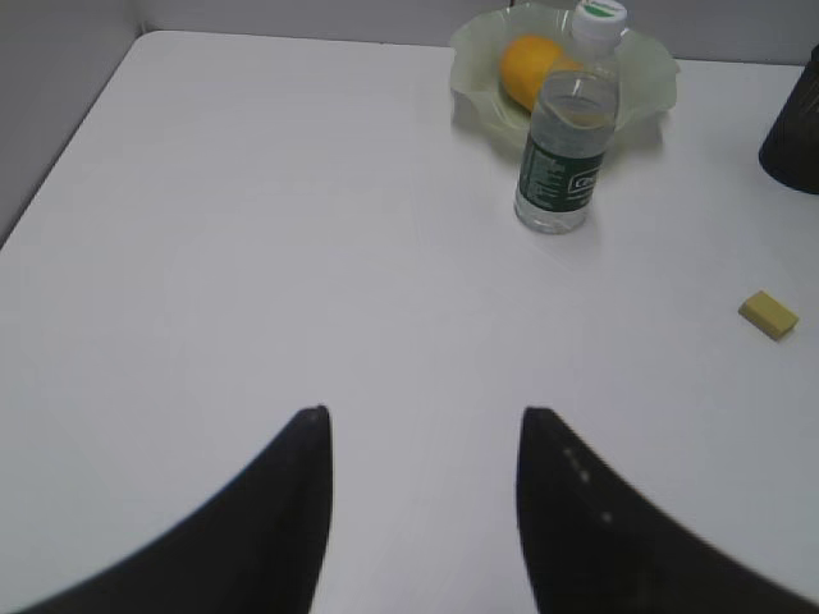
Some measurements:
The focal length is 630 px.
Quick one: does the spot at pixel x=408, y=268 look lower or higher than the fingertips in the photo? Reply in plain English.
In the photo, the spot at pixel x=408, y=268 appears higher than the fingertips.
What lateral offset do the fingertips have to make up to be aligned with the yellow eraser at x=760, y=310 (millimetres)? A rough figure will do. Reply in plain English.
The lateral offset of the yellow eraser at x=760, y=310 from the gripper fingertips is 242 mm right.
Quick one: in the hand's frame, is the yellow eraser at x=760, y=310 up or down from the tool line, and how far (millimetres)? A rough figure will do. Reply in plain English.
The up/down move of the end effector in its own frame that lines it up with the yellow eraser at x=760, y=310 is 103 mm down.
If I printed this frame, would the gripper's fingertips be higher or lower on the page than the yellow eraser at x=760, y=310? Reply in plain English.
The gripper's fingertips are lower in the frame.
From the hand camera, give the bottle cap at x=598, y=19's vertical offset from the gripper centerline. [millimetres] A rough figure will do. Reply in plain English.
The gripper-frame vertical offset from the gripper line to the bottle cap at x=598, y=19 comes out to 85 mm up.
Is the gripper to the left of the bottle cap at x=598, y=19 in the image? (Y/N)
Y.
